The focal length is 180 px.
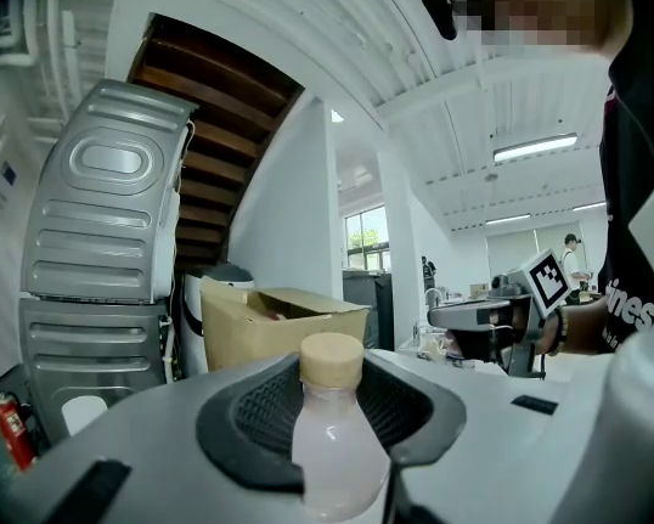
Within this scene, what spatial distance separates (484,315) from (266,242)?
157.8 cm

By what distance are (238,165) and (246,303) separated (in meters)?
1.374

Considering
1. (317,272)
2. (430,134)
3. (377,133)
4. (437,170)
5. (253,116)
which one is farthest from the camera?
(437,170)

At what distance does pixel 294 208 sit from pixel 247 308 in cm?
80.2

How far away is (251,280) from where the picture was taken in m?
1.425

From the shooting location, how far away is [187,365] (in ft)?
3.232

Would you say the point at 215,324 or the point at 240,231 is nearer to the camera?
the point at 215,324

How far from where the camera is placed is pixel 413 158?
2293 mm

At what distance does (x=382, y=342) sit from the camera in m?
1.574

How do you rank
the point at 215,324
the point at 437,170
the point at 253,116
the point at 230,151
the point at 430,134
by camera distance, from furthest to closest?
the point at 437,170
the point at 430,134
the point at 230,151
the point at 253,116
the point at 215,324

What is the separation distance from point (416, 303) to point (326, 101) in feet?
6.101

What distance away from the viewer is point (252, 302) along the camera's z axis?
96.0 centimetres

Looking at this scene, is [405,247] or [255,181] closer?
[405,247]

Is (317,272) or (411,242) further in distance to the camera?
(411,242)

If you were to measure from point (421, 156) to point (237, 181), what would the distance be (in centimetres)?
239.3

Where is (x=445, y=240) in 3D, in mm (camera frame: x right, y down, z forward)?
(3850, -720, 5365)

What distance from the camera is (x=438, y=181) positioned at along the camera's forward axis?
2.839m

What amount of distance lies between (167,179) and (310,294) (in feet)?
2.717

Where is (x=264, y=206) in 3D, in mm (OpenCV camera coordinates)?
(-597, -537, 1662)

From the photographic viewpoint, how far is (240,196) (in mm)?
1738

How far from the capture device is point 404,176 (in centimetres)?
166.1

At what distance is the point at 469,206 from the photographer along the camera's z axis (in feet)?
12.041

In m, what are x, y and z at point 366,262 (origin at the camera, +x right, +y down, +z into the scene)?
(1.104, -0.002, 5.056)
